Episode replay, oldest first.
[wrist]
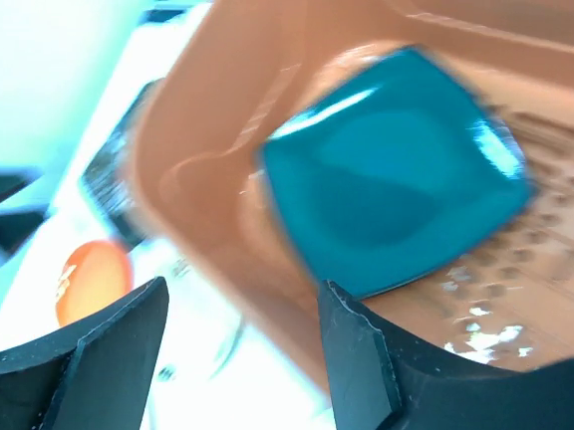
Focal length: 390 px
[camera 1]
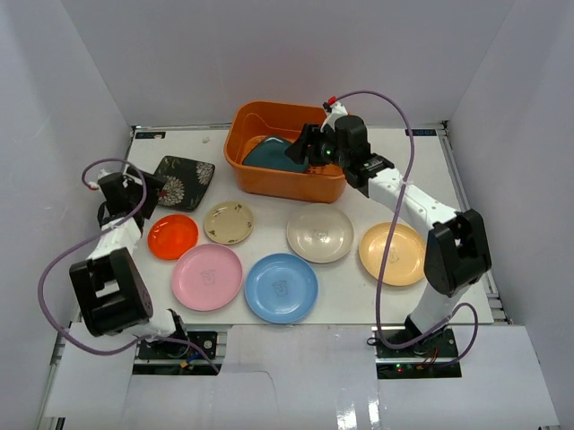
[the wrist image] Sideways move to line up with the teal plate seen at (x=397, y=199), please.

4.5in right

